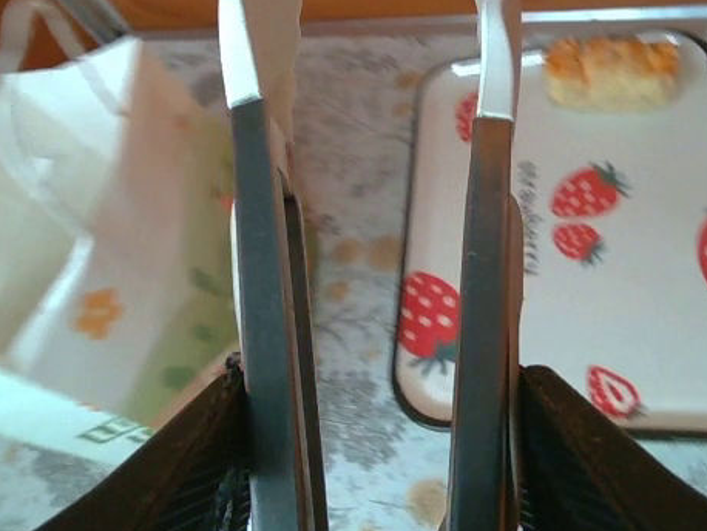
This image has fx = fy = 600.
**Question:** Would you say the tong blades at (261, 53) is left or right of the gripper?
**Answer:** Left.

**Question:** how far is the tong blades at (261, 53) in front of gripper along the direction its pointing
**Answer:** 39mm.

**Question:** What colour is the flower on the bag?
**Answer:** Orange.

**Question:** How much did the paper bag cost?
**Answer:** I can't tell the bag's price from the photo.

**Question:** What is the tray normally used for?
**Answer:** It is normally used for holding, serving or carrying food and other items.

